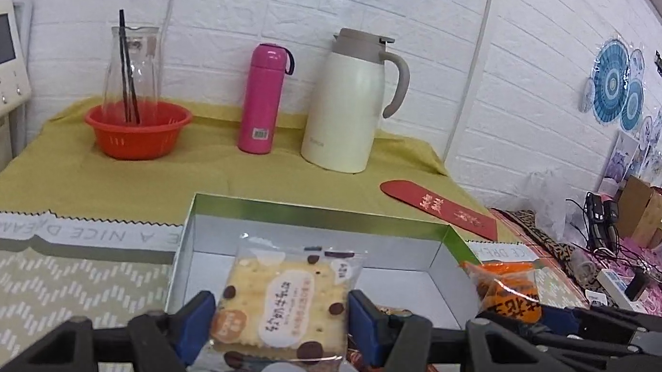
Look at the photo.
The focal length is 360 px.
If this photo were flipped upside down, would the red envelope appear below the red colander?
no
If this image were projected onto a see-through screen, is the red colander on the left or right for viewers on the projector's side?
left
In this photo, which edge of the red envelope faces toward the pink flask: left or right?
left
